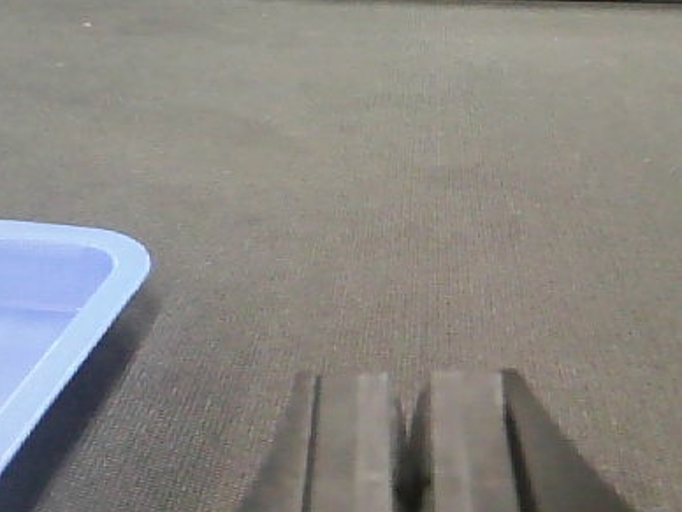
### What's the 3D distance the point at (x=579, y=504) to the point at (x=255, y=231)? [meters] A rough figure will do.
0.38

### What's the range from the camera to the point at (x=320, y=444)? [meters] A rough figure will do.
0.10

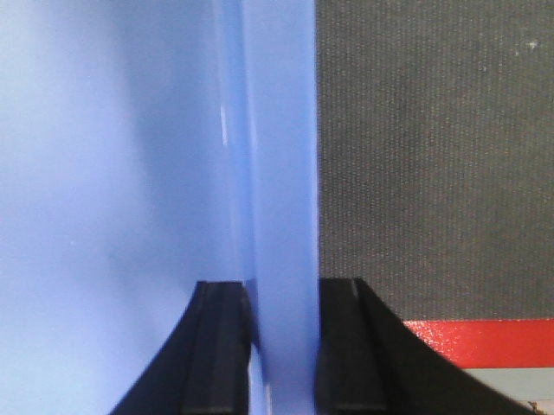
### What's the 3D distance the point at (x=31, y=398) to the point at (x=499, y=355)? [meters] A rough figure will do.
0.24

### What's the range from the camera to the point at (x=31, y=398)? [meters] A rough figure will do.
0.16

